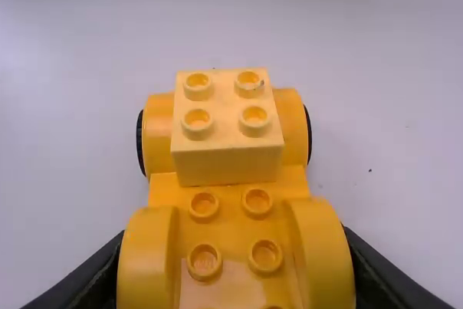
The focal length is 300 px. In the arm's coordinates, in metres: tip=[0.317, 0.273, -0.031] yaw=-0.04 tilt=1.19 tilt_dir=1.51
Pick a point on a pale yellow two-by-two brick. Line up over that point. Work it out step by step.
Pale yellow two-by-two brick: at (228, 140)
Spot straight below the gripper: (236, 245)
Error right in the image ≈ -0.004 m
Error up in the image ≈ 0.017 m
Image right, in the arm's axes = (cos(yaw), sin(yaw)) = (cos(-0.04), sin(-0.04)) = (0.999, -0.040)
Image up, in the arm's axes = (-sin(yaw), cos(yaw)) = (0.040, 0.999)
Move = error right * image right + error up * image up = -0.004 * (0.999, -0.040) + 0.017 * (0.040, 0.999) = (-0.003, 0.017) m
Goal = tip + move = (0.317, 0.273) + (-0.003, 0.017) = (0.314, 0.290) m
Length of the move = sqrt((-0.003)^2 + 0.017^2) = 0.017 m
Lined up to begin with (within 0.02 m)? 0.017 < 0.02, so yes
